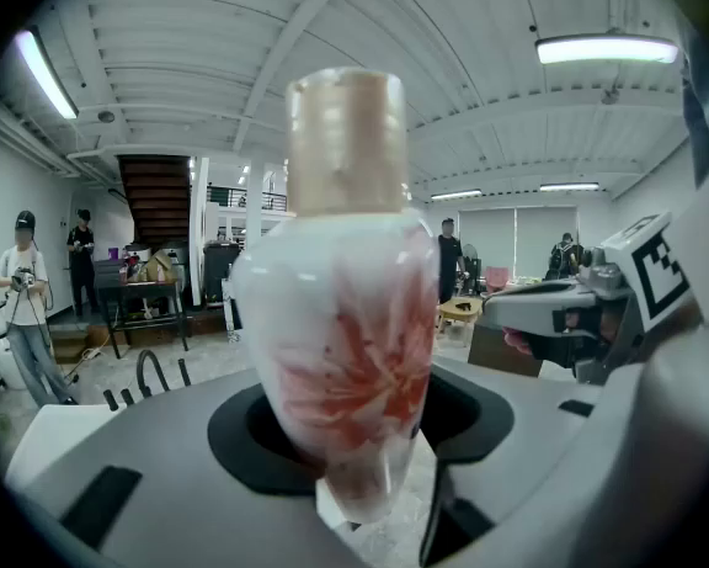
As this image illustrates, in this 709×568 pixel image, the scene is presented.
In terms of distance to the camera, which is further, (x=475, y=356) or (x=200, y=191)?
(x=200, y=191)

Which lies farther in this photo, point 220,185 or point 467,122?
point 220,185

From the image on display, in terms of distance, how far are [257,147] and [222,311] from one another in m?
2.606

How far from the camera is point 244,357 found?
6.293 feet

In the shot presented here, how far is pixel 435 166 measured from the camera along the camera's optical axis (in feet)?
10.218

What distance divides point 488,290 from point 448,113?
177.42 inches

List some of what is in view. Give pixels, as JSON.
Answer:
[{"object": "tan cap", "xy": [346, 139]}, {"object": "bottle", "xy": [346, 319]}]

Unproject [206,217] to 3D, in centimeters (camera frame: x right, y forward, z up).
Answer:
(-299.4, 305.6, 128.5)

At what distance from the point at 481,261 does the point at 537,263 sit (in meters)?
1.689

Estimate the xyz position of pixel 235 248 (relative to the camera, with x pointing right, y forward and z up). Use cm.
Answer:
(-187.7, 263.9, 54.1)

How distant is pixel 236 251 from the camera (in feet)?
8.736

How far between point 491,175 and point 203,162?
531.7 centimetres

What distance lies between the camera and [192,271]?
2.273 meters

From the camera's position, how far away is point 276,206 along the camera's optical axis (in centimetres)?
812.4

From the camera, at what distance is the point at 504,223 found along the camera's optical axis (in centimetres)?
444.9

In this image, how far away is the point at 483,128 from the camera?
5.466 feet

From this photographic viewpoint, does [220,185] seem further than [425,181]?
Yes

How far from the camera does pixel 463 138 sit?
2.001 metres
